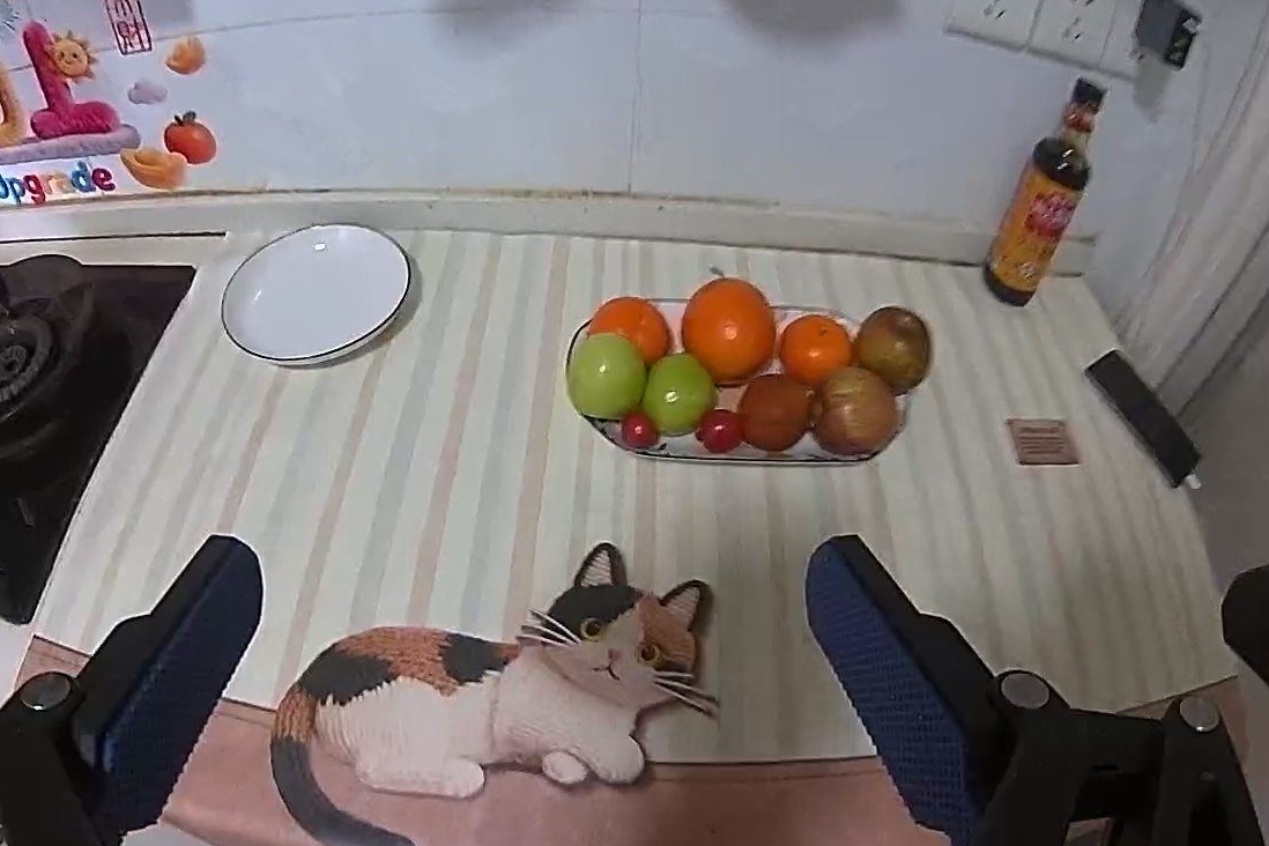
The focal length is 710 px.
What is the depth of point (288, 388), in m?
0.571
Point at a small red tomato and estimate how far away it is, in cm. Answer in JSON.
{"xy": [720, 431], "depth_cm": 48.5}
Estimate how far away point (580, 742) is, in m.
0.376
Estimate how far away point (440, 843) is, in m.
0.333
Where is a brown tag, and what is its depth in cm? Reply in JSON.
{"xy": [1041, 442], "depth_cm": 49.7}
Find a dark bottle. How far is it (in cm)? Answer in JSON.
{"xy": [1054, 180], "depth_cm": 50.4}
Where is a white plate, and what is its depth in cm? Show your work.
Location: (323, 290)
Edges: (230, 337), (402, 251)
Size in pixels = sqrt((402 - 230)^2 + (337 - 251)^2) = 192 px
Physical size ≈ 17.6 cm
Distance from the camera = focal length * physical size / size in pixels = 710 * 17.6 / 192 = 65.1 cm
